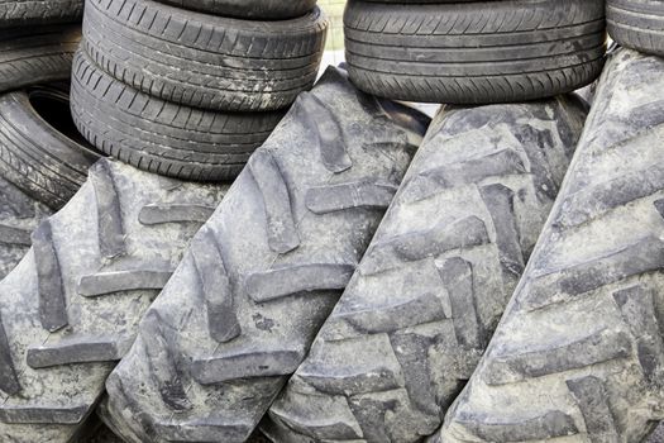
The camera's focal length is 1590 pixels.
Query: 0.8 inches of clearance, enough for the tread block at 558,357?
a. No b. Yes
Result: a
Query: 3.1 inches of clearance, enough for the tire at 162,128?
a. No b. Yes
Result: a
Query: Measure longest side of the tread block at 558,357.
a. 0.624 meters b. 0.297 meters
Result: b
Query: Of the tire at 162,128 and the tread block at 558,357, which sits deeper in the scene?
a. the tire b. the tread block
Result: a
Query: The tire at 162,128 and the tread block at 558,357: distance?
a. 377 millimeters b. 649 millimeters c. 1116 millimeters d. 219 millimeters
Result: c
